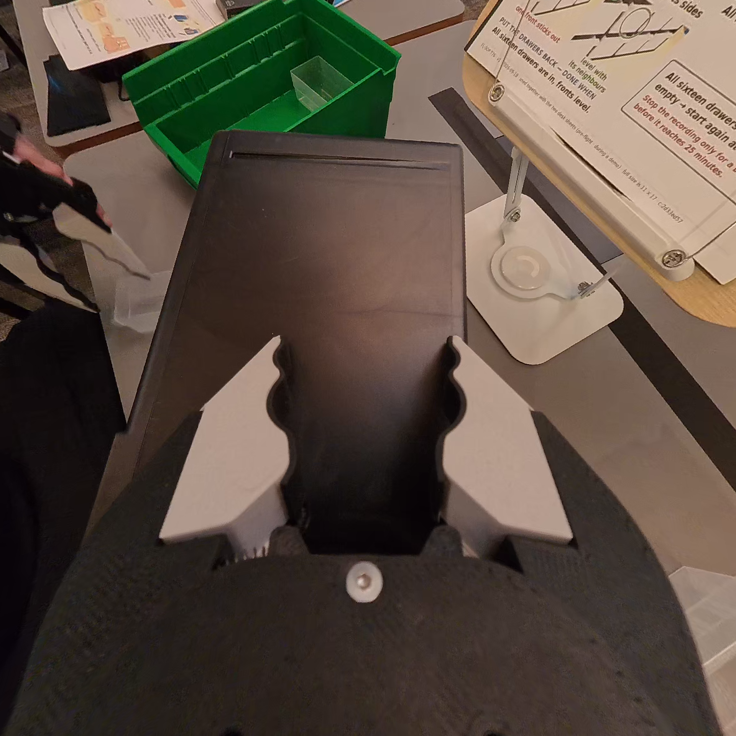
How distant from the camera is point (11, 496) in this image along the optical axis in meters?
0.325

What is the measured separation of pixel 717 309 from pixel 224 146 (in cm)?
34.2

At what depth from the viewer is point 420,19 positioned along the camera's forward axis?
22.07 inches

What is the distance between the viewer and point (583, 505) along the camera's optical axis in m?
0.065

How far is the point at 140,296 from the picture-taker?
0.405 meters

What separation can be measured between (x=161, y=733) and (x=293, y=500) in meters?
0.040

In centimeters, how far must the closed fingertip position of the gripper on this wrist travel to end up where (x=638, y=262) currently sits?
22.8

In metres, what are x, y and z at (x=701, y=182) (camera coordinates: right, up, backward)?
(0.222, 0.124, -0.206)

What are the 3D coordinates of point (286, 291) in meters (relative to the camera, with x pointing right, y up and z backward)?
(-0.041, 0.038, -0.155)

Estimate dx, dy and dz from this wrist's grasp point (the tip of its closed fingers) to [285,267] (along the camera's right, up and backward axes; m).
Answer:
(-0.043, 0.037, -0.007)

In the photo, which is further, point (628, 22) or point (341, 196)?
point (628, 22)

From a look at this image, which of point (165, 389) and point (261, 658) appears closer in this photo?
point (261, 658)

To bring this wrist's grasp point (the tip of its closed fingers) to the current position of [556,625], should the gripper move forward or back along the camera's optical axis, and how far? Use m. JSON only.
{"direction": "back", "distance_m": 0.107}

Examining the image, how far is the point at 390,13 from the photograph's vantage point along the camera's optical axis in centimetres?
56.7

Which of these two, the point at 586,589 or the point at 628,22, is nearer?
the point at 586,589

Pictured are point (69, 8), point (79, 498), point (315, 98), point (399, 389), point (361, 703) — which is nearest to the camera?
point (361, 703)

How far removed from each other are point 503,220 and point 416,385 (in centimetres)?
37.7

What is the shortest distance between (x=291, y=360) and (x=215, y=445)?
0.227ft

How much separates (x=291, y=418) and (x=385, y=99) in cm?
49.2

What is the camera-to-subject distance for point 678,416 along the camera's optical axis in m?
0.351

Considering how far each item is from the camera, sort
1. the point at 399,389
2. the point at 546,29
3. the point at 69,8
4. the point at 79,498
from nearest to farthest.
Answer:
the point at 399,389 < the point at 546,29 < the point at 79,498 < the point at 69,8

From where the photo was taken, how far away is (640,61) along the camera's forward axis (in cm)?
21.5

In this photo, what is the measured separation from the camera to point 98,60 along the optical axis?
46.6cm

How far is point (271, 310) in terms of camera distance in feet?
0.497

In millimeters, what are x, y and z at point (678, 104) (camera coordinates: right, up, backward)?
(208, 177, -207)

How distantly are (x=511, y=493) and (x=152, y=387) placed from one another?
14.9 centimetres

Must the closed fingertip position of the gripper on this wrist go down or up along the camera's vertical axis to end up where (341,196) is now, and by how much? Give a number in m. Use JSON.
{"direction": "up", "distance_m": 0.081}
